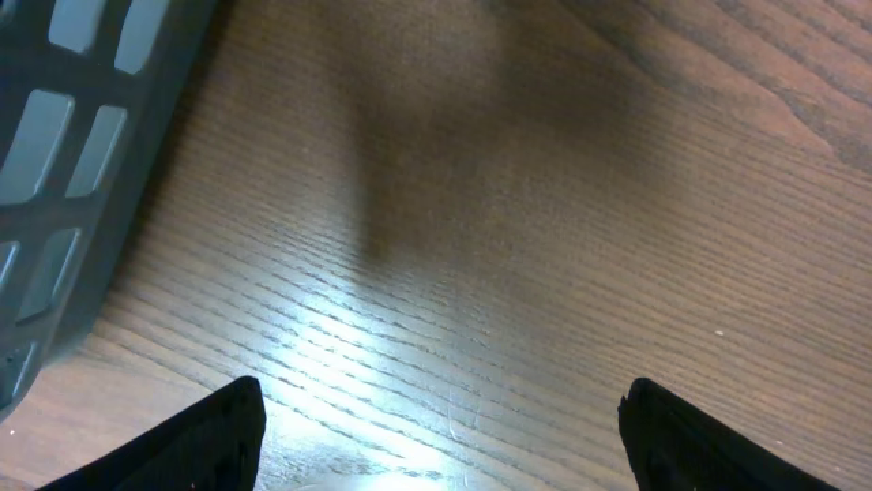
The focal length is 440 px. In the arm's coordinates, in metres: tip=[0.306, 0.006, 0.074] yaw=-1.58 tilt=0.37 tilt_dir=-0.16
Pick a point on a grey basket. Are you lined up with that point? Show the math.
Grey basket: at (96, 53)
Where the gripper would land: (423, 310)
Error right in the image ~ -0.087 m
Error up in the image ~ 0.080 m
Image right, in the arm's axes = (cos(yaw), sin(yaw)) = (cos(-1.58), sin(-1.58)) = (-0.009, -1.000)
Image up, in the arm's axes = (-sin(yaw), cos(yaw)) = (1.000, -0.009)
Move = error right * image right + error up * image up = -0.087 * (-0.009, -1.000) + 0.080 * (1.000, -0.009) = (0.081, 0.086) m
Goal = tip + move = (0.306, 0.006) + (0.081, 0.086) = (0.387, 0.092) m
Distance to move = sqrt(0.081**2 + 0.086**2) = 0.118 m
Lined up (within 0.02 m)? 0.118 >= 0.02, so no
